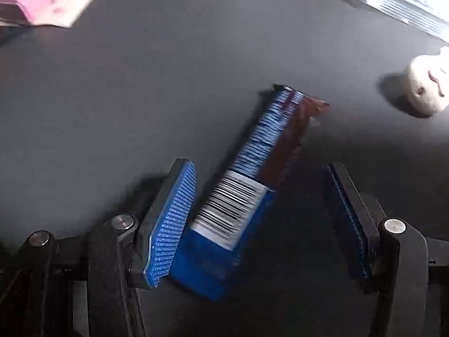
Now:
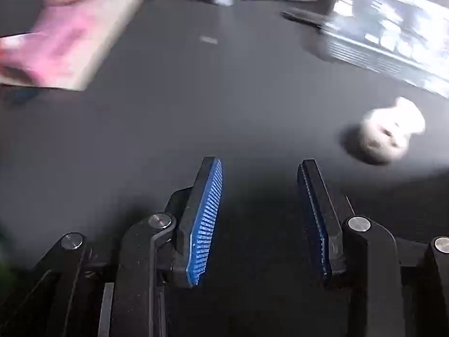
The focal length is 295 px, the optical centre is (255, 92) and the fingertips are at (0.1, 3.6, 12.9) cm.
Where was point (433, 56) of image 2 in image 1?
out of view
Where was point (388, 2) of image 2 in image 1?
out of view
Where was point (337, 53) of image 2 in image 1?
out of view
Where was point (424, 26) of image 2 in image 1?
out of view
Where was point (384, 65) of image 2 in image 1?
[417, 18]
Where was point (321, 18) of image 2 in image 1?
out of view
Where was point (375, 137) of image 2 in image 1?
[423, 82]
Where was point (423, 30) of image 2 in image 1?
out of view
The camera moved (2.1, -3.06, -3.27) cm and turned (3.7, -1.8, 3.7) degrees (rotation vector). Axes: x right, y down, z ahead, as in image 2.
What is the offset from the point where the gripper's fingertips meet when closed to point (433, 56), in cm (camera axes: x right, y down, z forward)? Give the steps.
Same point in image 1: out of view, so can't triangulate
Depth ≈ 22.1 cm
Right of the camera ≈ 15.5 cm
Down from the camera ≈ -3.1 cm
Offset = (right, down, depth) - fingertips = (15.5, -3.1, 22.1) - (0.1, 3.6, 12.9) = (15.4, -6.7, 9.2) cm
Would closing now pinch that exact spot? no
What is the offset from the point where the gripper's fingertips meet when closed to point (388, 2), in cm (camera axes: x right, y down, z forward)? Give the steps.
Same point in image 1: out of view, so can't triangulate
Depth ≈ 23.3 cm
Right of the camera ≈ 11.8 cm
Down from the camera ≈ -8.0 cm
Offset = (right, down, depth) - fingertips = (11.8, -8.0, 23.3) - (0.1, 3.6, 12.9) = (11.7, -11.6, 10.4) cm
Would closing now pinch that exact spot? no
